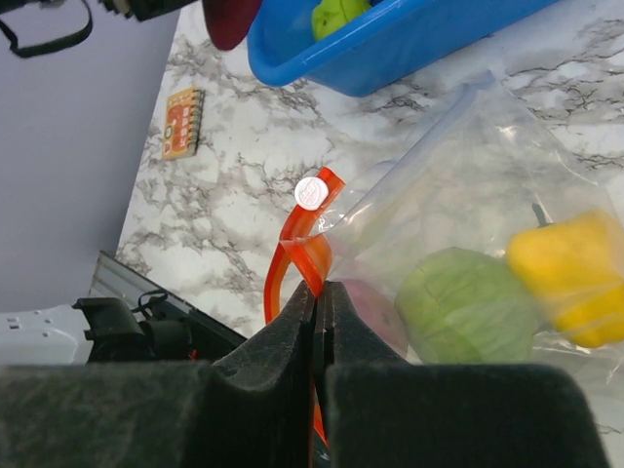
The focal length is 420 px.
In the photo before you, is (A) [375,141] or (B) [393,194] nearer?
(B) [393,194]

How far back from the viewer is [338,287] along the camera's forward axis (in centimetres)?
13.4

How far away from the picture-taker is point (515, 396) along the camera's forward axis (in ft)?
0.102

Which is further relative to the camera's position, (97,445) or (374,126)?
(374,126)

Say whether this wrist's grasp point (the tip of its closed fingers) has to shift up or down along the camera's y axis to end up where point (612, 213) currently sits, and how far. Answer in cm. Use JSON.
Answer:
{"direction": "up", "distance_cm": 3.5}

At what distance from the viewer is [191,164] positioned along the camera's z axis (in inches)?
25.35

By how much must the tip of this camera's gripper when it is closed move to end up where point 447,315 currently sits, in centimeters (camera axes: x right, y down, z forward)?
(8.6, 3.4, 12.4)

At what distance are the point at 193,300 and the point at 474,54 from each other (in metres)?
0.463

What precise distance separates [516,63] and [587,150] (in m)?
0.102

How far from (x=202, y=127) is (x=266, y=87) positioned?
0.436 ft

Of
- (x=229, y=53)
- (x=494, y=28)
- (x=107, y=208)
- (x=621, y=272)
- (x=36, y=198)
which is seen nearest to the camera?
(x=621, y=272)

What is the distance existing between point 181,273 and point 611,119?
544 millimetres

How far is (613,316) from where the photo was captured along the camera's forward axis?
247mm

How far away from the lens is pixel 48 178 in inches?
26.77

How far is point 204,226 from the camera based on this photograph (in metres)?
0.606

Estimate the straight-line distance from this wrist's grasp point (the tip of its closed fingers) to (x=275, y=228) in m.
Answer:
0.374

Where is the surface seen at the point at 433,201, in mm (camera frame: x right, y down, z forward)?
(111, -30, 377)

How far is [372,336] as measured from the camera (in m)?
0.092

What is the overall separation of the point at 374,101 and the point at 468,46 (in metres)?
0.107

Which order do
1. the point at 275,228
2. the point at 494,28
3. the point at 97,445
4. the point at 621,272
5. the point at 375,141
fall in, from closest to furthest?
the point at 97,445 → the point at 621,272 → the point at 494,28 → the point at 375,141 → the point at 275,228

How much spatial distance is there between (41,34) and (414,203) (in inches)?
23.42

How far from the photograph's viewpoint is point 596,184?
0.310 meters

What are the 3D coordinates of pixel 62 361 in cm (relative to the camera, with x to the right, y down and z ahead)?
(-25.6, 13.1, 45.0)

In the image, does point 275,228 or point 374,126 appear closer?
point 374,126

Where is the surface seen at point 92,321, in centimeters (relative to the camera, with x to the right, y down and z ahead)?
(-24.0, 9.6, 47.7)

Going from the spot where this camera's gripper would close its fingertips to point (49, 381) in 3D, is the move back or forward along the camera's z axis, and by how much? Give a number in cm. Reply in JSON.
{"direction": "back", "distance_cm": 11.5}

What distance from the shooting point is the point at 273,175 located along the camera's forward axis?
0.534 metres
